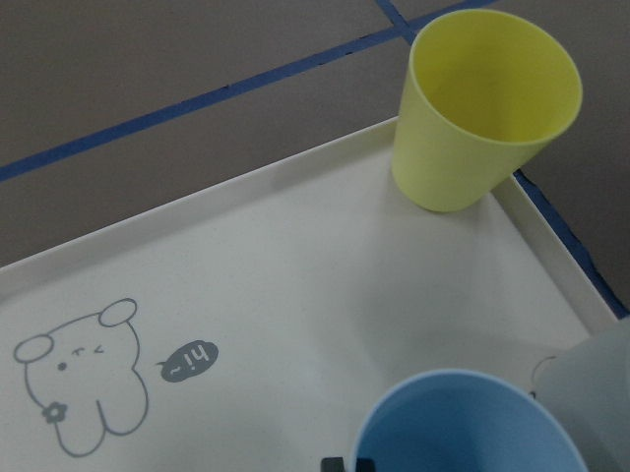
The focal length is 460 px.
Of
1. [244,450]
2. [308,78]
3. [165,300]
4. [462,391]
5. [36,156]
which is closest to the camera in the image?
[462,391]

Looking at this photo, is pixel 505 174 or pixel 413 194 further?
pixel 413 194

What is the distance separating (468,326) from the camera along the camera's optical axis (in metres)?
0.24

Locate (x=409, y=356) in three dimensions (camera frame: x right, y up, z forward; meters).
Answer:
(0.048, -0.060, 0.234)

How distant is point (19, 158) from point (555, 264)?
0.31 metres

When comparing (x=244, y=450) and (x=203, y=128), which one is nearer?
(x=244, y=450)

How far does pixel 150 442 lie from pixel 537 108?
0.804 feet

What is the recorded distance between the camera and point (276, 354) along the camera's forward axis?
23.0cm

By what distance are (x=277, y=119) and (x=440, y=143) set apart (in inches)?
4.80

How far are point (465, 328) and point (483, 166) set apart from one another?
0.09m

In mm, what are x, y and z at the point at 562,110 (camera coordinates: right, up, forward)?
(112, 58, 208)

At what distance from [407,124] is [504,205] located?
90 millimetres

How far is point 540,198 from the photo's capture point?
10.88 inches

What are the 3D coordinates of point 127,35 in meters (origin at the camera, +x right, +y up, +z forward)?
(-0.126, 0.136, 0.307)

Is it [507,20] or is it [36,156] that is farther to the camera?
[36,156]

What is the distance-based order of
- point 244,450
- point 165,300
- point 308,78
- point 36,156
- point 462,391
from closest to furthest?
point 462,391
point 244,450
point 165,300
point 36,156
point 308,78

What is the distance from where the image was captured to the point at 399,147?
24.3cm

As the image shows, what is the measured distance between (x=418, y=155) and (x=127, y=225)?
155 millimetres

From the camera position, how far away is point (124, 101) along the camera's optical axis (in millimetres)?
286

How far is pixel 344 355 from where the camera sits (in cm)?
23.2

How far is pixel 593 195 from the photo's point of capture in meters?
0.28

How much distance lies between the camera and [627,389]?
0.16 m

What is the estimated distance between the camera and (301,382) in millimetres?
225
